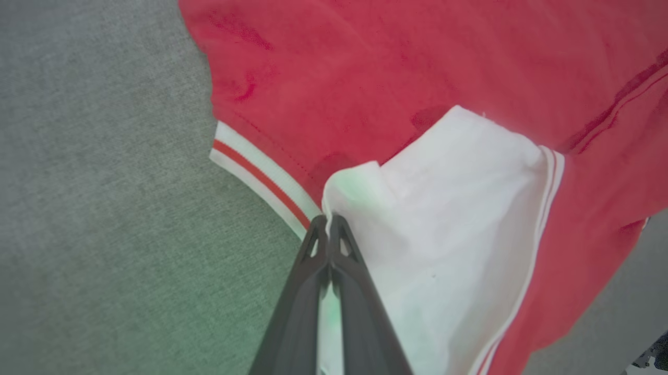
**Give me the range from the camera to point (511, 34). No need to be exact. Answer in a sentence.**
The range from the camera to point (511, 34) is 0.15 m.

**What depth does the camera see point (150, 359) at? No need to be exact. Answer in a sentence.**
In camera coordinates, point (150, 359) has a depth of 0.11 m.

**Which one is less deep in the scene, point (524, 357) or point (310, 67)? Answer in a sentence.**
Of point (524, 357) and point (310, 67), the lower depth value goes to point (310, 67).

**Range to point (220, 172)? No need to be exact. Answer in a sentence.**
As far as I can tell, point (220, 172) is 0.12 m from the camera.

